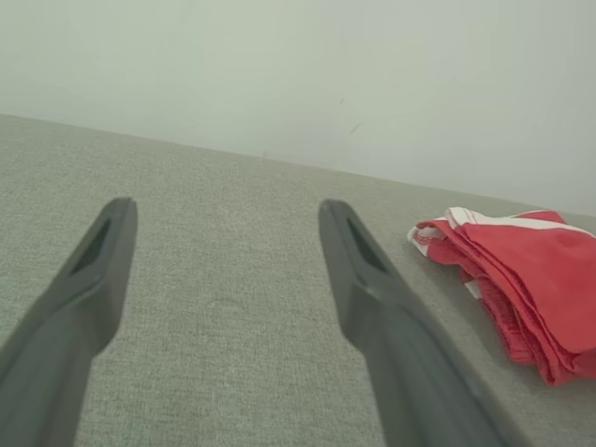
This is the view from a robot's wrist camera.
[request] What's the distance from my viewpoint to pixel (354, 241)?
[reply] 9.8 cm.
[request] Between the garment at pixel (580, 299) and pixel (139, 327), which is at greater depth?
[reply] The garment at pixel (580, 299).
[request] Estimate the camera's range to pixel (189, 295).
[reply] 27.0 cm.
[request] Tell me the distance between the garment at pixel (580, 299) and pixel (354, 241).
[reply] 26.2 cm.
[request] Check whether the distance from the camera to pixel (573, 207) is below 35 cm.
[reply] Nope.
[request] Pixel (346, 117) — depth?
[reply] 68.7 cm.
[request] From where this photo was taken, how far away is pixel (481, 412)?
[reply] 6.7 cm.
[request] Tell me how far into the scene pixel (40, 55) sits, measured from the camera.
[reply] 55.4 cm.
